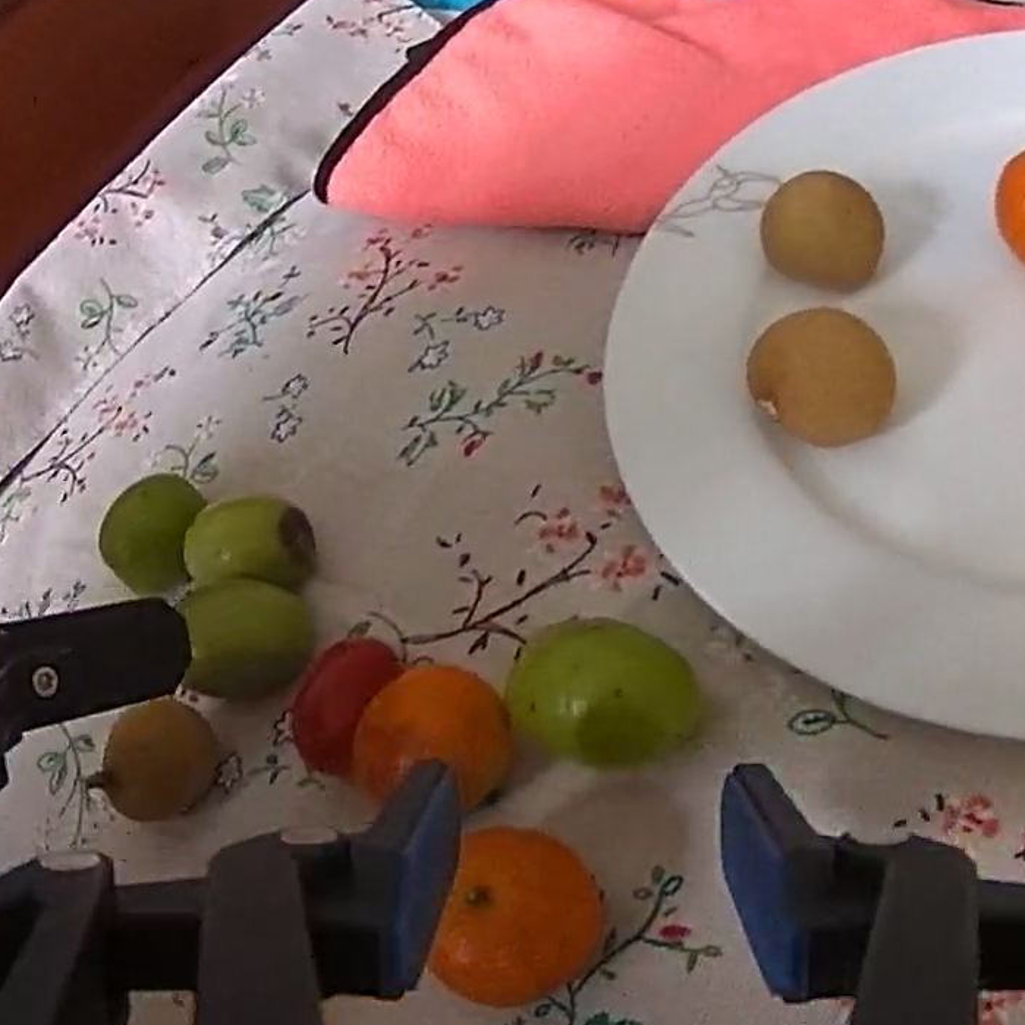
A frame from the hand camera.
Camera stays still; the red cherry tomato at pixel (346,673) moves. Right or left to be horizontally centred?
right
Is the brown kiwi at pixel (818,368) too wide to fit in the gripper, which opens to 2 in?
no
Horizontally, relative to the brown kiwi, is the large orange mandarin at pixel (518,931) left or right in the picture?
left
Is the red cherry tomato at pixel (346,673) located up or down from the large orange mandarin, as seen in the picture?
up
